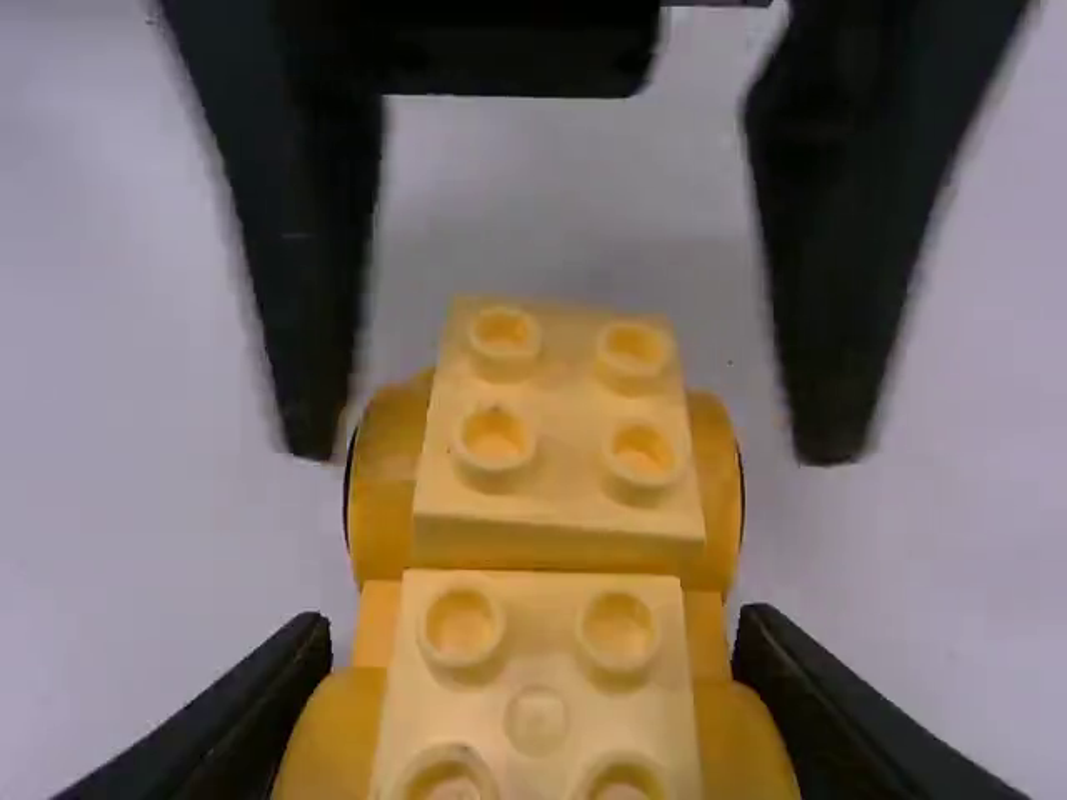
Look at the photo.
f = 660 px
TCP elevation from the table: 1.5 cm.
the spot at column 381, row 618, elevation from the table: 3.0 cm.
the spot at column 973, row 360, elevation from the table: 0.0 cm.
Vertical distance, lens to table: 11.2 cm.
